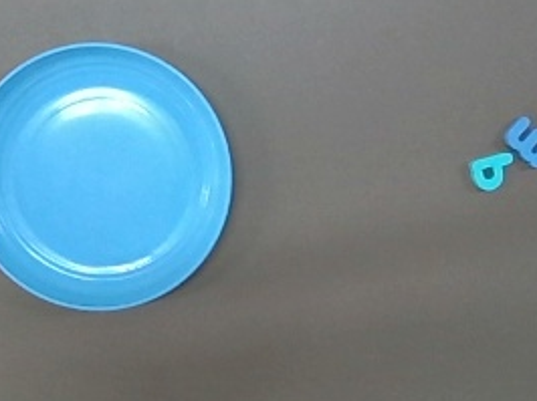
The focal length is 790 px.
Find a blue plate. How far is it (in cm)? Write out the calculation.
Position in the image: (97, 174)
Edge pixels: (1, 81), (192, 272)
Size in pixels = sqrt((192 - 1)^2 + (272 - 81)^2) = 270 px
Physical size: about 19.8 cm
Distance from the camera = focal length * physical size / size in pixels = 790 * 19.8 / 270 = 57.9 cm
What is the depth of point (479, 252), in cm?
59.8
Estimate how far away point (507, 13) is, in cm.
58.1
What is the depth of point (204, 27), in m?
0.585
